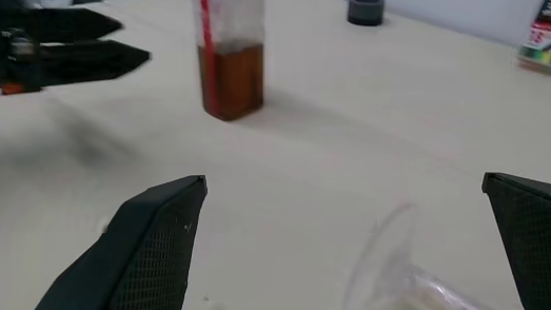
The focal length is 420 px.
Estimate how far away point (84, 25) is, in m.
0.33
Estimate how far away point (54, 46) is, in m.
0.30
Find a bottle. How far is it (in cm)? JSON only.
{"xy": [229, 1], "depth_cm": 35.4}
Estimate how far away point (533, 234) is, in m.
0.08
